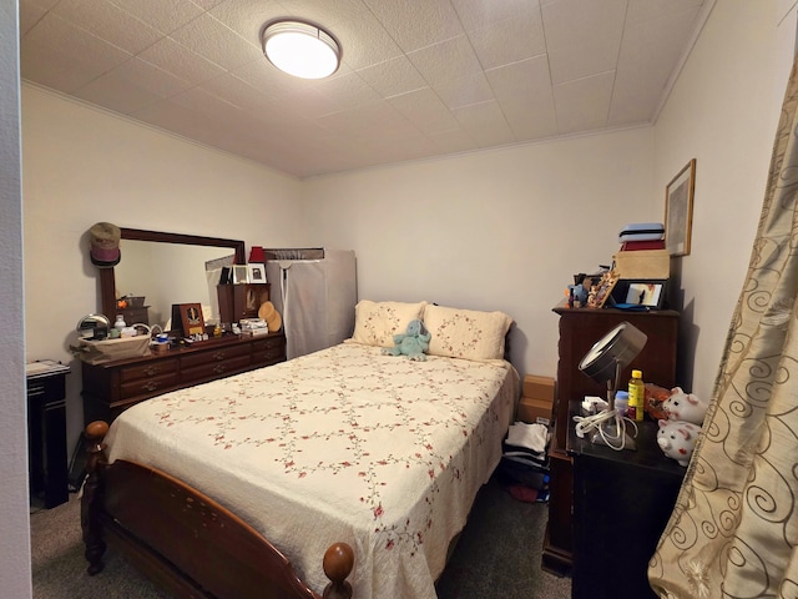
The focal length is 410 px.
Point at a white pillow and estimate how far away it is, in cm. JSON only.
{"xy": [466, 332], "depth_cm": 293.0}
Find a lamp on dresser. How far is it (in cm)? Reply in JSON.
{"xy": [610, 376], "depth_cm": 132.6}
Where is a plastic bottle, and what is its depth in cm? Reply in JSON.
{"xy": [636, 396], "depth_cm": 145.6}
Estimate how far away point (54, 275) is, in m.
2.323
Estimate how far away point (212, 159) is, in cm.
315.5
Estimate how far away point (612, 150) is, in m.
2.728
